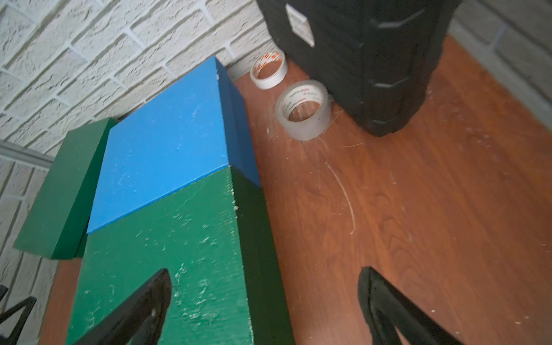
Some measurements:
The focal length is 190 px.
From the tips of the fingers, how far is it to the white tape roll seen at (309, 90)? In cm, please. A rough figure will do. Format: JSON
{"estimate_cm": 35}
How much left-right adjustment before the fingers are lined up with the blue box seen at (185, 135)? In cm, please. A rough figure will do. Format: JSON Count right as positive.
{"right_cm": -15}
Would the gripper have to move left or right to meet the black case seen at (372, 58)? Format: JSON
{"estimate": "right"}
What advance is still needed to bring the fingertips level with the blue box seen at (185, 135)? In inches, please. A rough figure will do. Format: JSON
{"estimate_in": 11}
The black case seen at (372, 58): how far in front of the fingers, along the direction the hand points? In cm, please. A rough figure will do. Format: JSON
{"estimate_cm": 15}
